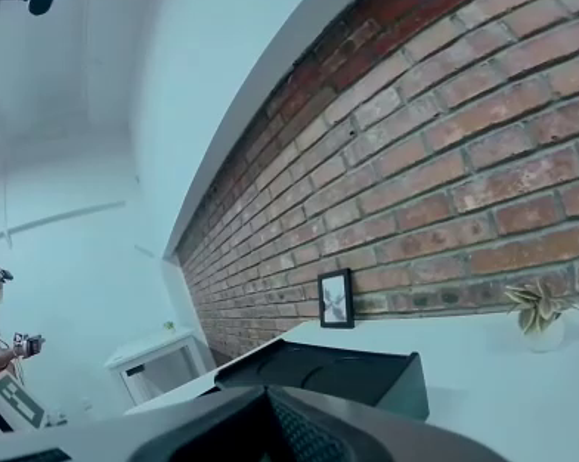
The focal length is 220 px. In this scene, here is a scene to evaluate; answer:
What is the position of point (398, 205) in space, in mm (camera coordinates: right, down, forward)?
(224, -57, 451)

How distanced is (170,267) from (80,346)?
1139 mm

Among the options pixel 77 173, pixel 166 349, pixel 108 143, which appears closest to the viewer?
pixel 166 349

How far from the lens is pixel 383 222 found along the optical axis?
48.1 centimetres

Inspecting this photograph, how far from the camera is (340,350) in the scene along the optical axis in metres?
0.25

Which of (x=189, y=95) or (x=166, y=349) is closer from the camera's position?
(x=189, y=95)

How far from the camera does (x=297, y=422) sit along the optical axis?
66mm

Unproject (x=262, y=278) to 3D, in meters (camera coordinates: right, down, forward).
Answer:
(-0.111, 0.191, 0.890)

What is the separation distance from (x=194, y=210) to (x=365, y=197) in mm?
1020

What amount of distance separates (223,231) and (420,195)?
897 millimetres

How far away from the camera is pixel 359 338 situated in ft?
1.42

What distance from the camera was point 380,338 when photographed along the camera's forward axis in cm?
40.1

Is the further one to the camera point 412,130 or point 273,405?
point 412,130

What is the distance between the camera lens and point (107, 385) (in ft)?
4.28

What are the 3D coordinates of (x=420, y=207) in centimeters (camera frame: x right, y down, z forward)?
(25.5, -5.4, 41.7)

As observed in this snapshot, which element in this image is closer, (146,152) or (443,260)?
(443,260)

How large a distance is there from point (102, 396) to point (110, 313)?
2.598ft

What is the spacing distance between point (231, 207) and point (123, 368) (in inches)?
43.36

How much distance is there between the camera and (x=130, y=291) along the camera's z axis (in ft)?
5.71

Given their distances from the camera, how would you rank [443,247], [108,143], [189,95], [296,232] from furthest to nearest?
1. [108,143]
2. [189,95]
3. [296,232]
4. [443,247]

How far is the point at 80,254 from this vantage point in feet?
5.22

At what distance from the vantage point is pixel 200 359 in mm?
1185

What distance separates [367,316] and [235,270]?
71.6 centimetres
